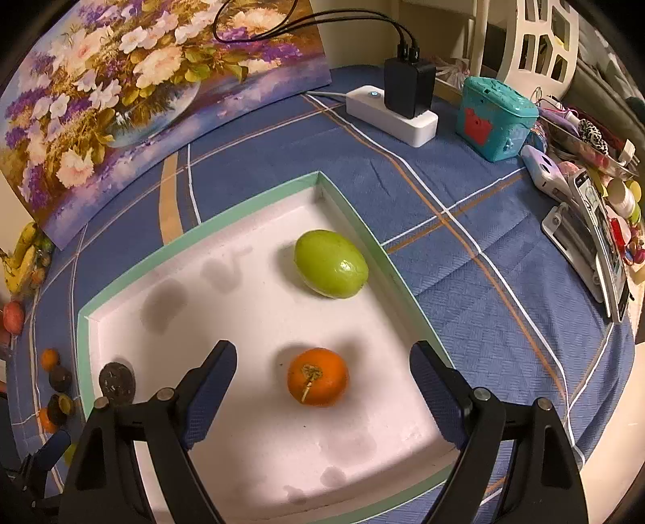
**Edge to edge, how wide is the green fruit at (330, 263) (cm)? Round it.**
5 centimetres wide.

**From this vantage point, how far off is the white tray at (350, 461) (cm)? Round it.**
It's about 12 centimetres away.

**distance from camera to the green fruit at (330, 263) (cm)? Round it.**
The camera is 15 centimetres from the green fruit at (330, 263).

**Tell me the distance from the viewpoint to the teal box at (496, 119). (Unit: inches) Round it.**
Roughly 7 inches from the viewpoint.

